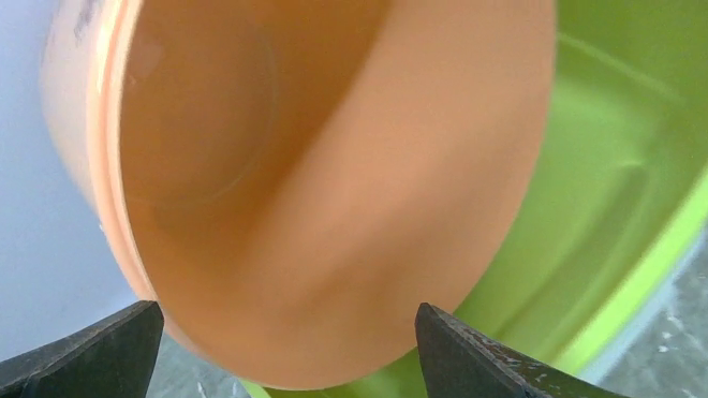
Is the green tub seen at (655, 109) left or right of the robot hand?
[A] right [B] left
Answer: [A] right
How far away from the viewer does the green tub seen at (655, 109) sit?
[A] 9 in [B] 4 in
Answer: [A] 9 in
